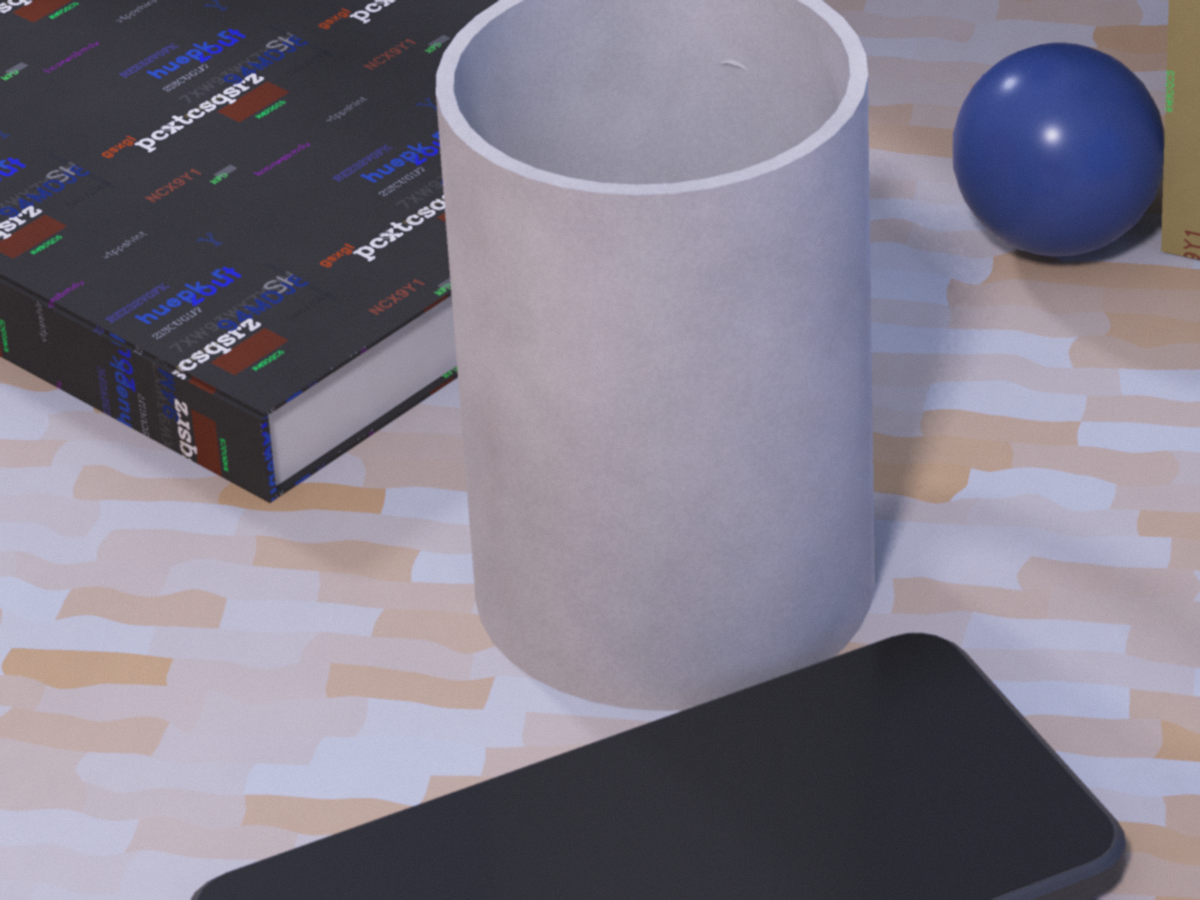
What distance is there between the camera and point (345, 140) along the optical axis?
97.9 centimetres

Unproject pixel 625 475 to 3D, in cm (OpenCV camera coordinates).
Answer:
(0.4, 0.4, 83.1)

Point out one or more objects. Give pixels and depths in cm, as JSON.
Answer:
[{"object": "mug", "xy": [662, 338], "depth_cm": 81.3}]

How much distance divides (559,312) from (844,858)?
0.343 ft

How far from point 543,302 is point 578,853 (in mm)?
94

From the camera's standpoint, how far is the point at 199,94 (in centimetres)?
99.5

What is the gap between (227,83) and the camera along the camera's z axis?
0.998m

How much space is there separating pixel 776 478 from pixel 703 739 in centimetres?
4.8

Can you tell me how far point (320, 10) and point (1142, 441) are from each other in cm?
21.2

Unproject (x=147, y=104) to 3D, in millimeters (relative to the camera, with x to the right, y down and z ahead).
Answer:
(-94, -71, 993)

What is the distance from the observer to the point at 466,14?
1016mm

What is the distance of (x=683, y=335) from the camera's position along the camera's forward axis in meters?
0.813

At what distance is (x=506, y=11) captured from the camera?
844mm

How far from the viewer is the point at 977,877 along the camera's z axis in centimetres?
81.1

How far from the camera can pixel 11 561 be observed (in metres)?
0.906

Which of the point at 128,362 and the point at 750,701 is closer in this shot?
the point at 750,701

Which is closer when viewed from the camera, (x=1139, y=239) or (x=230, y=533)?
(x=230, y=533)
